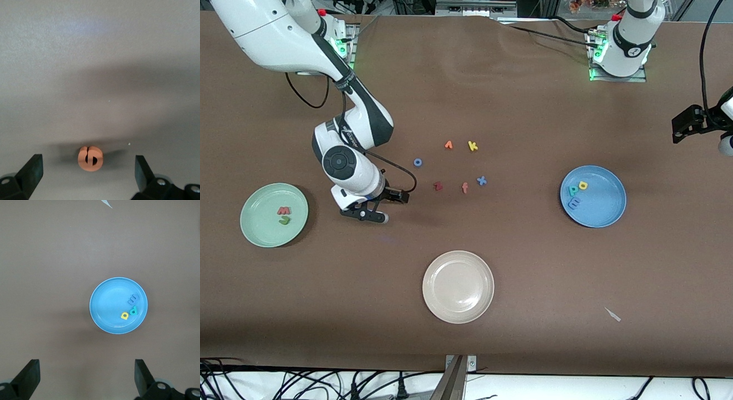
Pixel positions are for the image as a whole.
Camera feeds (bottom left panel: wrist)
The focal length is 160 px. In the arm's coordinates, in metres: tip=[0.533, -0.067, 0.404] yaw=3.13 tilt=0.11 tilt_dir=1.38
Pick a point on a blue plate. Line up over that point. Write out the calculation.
Blue plate: pixel (118, 306)
Where the gripper would land: (97, 297)
Offset right in the image ≈ 0.073 m
Offset up in the image ≈ -0.034 m
Image right, in the arm's axes = (cos(yaw), sin(yaw)) = (cos(3.13), sin(3.13)) = (-1.000, 0.012)
Image up, in the arm's axes = (-sin(yaw), cos(yaw)) = (-0.012, -1.000)
Move = offset right * image right + offset up * image up = 0.073 * (-1.000, 0.012) + (-0.034) * (-0.012, -1.000) = (-0.073, 0.035) m
Goal = tip + move = (0.533, -0.067) + (-0.073, 0.035) = (0.460, -0.032) m
Distance to move = sqrt((-0.073)^2 + 0.035^2) = 0.081 m
Already lined up (within 0.02 m)? 0.081 >= 0.02, so no
